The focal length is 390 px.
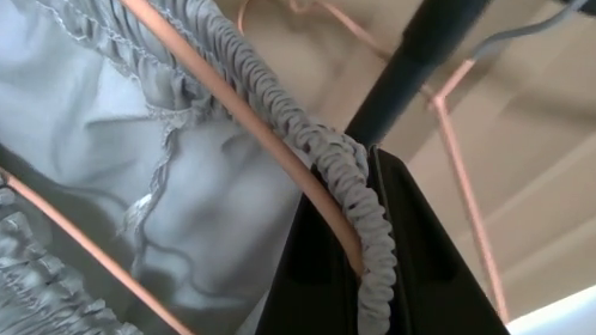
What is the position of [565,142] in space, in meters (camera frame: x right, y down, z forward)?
(0.378, -0.035, 0.517)

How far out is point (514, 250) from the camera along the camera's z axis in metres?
0.71

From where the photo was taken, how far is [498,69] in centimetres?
44.5

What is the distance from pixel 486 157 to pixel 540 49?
0.578 ft

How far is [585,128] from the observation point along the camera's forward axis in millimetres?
495

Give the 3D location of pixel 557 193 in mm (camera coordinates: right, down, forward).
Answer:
(414, 41, 583)

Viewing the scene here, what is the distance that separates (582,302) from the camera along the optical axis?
0.80 metres

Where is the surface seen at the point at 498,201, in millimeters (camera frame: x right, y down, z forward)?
(331, 56, 612)

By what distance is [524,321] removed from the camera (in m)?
0.91

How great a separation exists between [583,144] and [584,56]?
147mm

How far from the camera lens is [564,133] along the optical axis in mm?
504

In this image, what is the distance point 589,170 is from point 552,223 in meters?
0.13

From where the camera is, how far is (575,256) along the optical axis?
703mm

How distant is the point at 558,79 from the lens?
0.45 meters

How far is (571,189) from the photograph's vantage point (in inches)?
22.64
